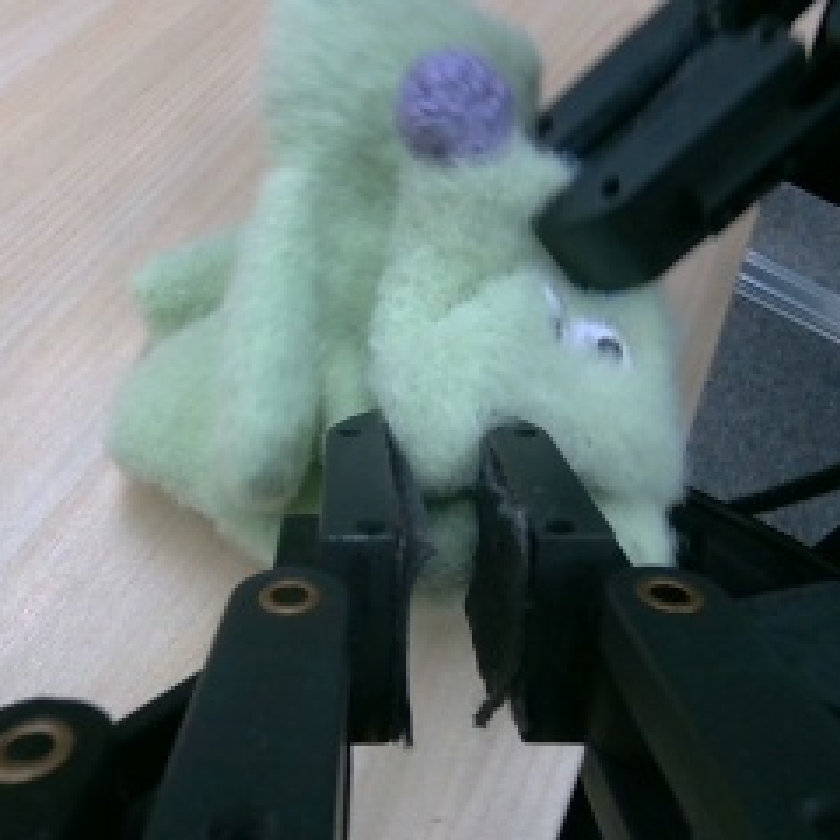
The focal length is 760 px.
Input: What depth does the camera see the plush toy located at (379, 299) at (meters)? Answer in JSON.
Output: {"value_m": 0.098}
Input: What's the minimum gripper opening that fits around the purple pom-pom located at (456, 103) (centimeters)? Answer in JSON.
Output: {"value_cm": 1.3}
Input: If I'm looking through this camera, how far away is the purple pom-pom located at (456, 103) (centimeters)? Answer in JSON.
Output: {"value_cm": 8.6}
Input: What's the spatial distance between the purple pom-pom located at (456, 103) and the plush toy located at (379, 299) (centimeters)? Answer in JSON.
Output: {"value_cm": 2.5}
